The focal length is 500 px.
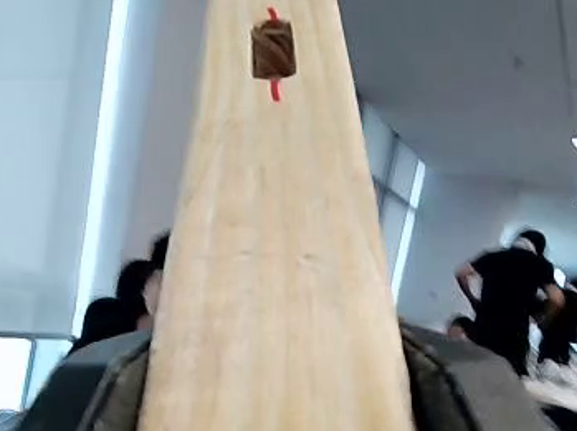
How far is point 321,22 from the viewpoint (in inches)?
4.91

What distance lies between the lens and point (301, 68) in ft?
0.379

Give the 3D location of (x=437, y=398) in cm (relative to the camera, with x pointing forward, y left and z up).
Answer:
(6.5, -2.0, -2.5)

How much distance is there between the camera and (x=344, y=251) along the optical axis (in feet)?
0.278

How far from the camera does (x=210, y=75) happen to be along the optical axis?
0.377ft

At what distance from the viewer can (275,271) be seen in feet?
0.269

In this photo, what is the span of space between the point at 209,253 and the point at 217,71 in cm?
4.8

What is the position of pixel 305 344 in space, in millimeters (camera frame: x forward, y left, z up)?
(73, -2, -19)

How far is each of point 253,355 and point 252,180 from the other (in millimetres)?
36

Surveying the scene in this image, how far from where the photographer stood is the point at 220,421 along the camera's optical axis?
0.066m

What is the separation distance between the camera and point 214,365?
0.233 ft

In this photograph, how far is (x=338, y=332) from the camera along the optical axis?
0.244 feet

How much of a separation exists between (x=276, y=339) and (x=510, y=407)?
1.29 inches

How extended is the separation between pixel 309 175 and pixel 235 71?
0.033 m

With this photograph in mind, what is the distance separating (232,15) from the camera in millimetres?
127

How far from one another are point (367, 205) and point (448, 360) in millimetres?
34

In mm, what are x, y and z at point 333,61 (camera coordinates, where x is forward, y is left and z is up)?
(117, -10, 33)
